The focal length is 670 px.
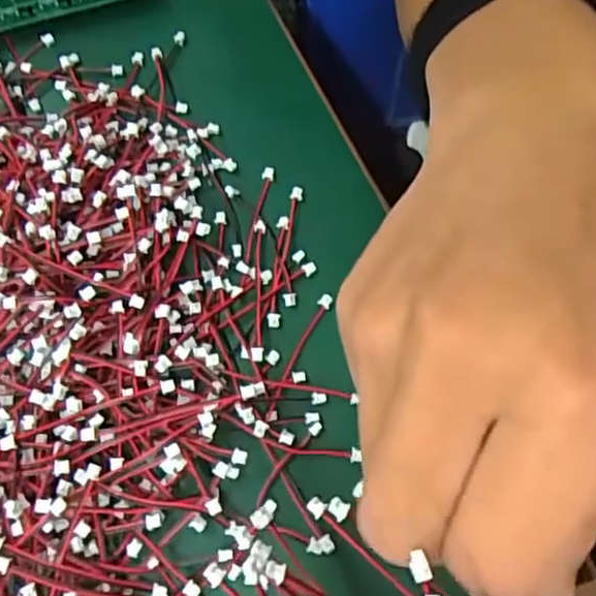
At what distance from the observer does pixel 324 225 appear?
26.5cm

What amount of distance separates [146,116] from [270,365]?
0.12 m

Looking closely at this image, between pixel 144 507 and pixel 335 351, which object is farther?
pixel 335 351

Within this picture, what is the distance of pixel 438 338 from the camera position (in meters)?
0.13

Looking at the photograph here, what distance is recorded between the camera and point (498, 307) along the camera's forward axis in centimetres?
12.6

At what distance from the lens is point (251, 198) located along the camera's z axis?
0.883 feet

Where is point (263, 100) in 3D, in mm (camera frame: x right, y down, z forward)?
(-15, -86, 287)

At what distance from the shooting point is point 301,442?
0.24 m

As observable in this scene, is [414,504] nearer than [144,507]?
Yes

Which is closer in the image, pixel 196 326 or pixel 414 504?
pixel 414 504

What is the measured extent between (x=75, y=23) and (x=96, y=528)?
0.708 feet

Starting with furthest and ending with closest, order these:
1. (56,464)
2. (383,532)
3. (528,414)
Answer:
(56,464)
(383,532)
(528,414)

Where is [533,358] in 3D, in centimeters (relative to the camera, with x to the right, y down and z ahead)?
(4.1, 1.0, 12.1)

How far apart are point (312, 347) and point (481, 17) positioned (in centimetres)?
12.5

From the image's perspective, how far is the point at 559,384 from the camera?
0.12 m

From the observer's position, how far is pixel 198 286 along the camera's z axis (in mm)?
254

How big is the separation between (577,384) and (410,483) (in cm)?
3.9

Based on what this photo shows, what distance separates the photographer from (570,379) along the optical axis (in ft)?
0.39

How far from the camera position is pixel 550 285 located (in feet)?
0.42

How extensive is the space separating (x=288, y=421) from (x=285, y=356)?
24mm

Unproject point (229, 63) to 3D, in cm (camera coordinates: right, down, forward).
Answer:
(-3.1, -10.5, 29.4)

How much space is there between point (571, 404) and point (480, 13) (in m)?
0.14

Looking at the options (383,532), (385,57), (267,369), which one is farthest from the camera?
(385,57)
